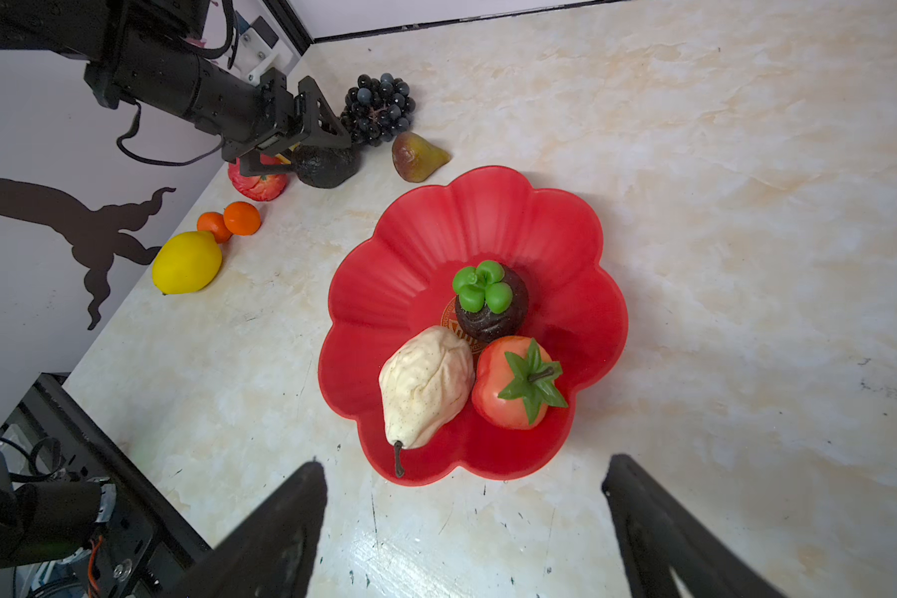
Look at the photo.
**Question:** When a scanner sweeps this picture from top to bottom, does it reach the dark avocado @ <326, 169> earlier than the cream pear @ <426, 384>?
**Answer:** yes

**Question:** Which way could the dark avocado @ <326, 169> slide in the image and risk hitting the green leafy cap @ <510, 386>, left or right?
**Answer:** right

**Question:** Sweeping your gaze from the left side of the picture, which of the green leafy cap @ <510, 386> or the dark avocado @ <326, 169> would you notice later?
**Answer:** the green leafy cap

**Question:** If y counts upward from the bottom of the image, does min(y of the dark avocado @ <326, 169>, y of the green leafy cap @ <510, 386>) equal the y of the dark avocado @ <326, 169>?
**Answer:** no

